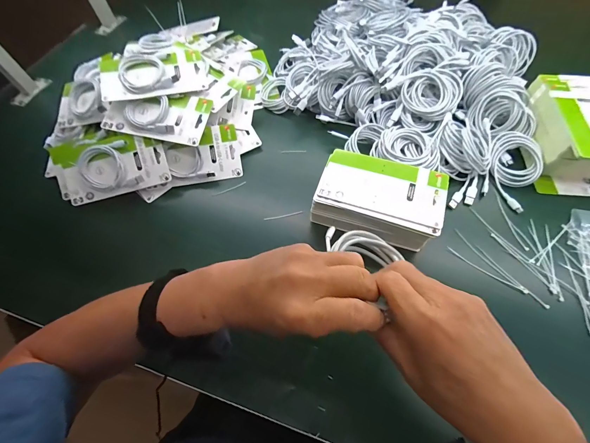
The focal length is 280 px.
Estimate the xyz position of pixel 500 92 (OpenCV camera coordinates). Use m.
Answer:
(0.367, -0.230, 0.493)

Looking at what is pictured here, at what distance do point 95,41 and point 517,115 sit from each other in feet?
3.470

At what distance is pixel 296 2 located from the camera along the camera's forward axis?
0.769 meters

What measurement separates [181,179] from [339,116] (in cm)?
33.8

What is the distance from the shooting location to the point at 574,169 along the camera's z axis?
1.597ft

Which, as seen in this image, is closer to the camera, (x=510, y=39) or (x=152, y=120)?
(x=152, y=120)

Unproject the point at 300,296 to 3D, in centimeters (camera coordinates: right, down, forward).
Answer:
(0.4, 5.2, 19.2)

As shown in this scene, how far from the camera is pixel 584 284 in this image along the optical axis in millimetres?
396

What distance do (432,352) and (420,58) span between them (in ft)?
1.681

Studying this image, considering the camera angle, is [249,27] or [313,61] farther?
[249,27]

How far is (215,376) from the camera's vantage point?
1.103 ft

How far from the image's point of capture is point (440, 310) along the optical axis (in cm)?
19.0

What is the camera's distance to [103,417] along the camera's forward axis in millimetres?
559

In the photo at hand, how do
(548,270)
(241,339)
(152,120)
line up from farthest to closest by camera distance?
(152,120) → (548,270) → (241,339)

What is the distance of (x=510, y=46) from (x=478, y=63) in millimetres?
146

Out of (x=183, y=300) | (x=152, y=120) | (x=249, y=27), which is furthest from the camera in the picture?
(x=249, y=27)

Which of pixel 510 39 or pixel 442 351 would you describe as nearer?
pixel 442 351

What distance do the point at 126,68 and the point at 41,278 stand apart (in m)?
1.163

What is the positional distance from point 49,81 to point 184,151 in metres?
0.508

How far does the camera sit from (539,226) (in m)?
0.447

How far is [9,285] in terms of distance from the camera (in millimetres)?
1176

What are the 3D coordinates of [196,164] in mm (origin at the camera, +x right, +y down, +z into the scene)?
(-183, -106, 514)

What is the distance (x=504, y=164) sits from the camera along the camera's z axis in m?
0.502
